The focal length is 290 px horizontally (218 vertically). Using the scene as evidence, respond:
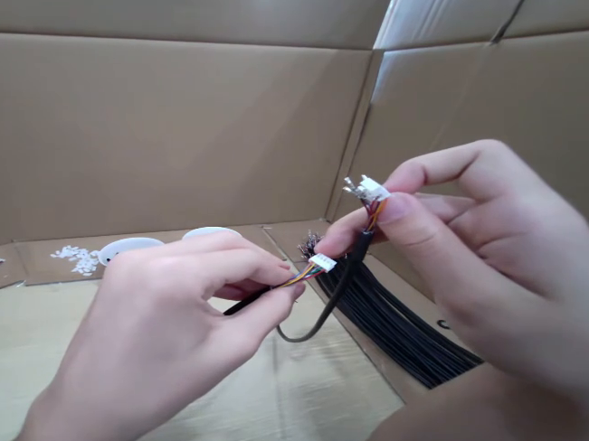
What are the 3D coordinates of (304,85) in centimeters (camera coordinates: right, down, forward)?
(1.1, -33.2, 59.4)

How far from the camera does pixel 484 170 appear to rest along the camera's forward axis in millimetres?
123

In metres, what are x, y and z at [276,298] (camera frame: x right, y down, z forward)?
(-0.009, 0.051, 0.140)

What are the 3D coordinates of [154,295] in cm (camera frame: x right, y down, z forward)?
(-4.6, 3.3, 8.7)

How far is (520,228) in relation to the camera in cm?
11.4

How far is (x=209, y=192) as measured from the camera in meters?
0.62

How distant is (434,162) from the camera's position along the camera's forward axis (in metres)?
0.13

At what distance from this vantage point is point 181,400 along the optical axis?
0.293 feet

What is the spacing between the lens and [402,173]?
13.4 cm

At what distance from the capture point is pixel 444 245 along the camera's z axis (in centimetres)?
12.3

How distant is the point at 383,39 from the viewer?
0.58 metres

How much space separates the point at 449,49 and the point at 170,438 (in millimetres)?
712

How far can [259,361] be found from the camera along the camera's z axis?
1.181 feet
